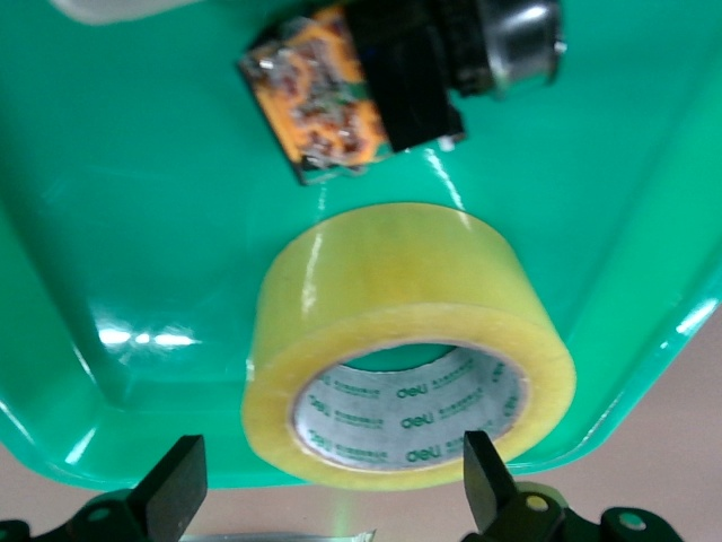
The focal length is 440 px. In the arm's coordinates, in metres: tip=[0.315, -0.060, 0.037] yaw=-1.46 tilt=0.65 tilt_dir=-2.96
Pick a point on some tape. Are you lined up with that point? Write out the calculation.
Tape: at (395, 295)
Going straight down, the gripper lands at: (335, 350)
Offset right in the picture ~ 0.021 m
Offset up in the picture ~ 0.070 m
Picture right, in the arm's axes = (cos(yaw), sin(yaw)) = (cos(-1.46), sin(-1.46)) = (0.111, -0.994)
Picture up, in the arm's axes = (-sin(yaw), cos(yaw)) = (0.994, 0.111)
Move = offset right * picture right + offset up * picture up = 0.021 * (0.111, -0.994) + 0.070 * (0.994, 0.111) = (0.072, -0.013) m
New position = tip + move = (0.315, -0.060) + (0.072, -0.013) = (0.387, -0.073) m
Length of the move = sqrt(0.072**2 + (-0.013)**2) = 0.073 m
Lined up (within 0.02 m)? 0.073 >= 0.02, so no
